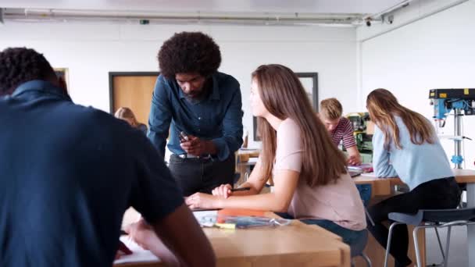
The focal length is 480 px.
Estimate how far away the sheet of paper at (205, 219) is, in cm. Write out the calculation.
Edge pixels: (193, 213), (217, 213)
Physical span ≈ 7.9 cm
Apparent span = 217 − 193 = 24 px
Depth = focal length × physical span ÷ apparent span = 480 × 7.9 ÷ 24 = 158.0 cm
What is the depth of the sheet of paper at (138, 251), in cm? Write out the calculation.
Edge pixels: (113, 263), (160, 261)
Physical span ≈ 11.0 cm
Apparent span = √((160 − 113)² + (263 − 261)²) = 47 px
Depth = focal length × physical span ÷ apparent span = 480 × 11.0 ÷ 47 = 112.3 cm
